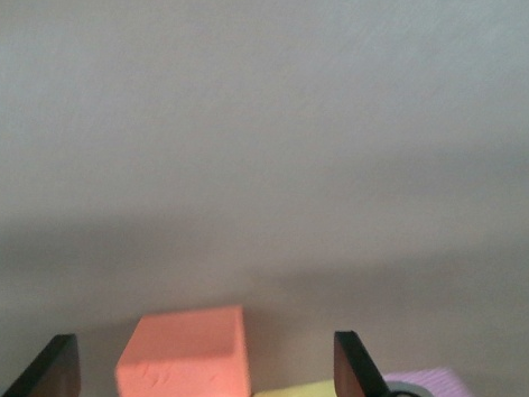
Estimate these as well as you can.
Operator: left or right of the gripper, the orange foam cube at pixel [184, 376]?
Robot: left
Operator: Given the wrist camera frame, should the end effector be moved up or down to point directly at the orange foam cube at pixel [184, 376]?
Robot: down
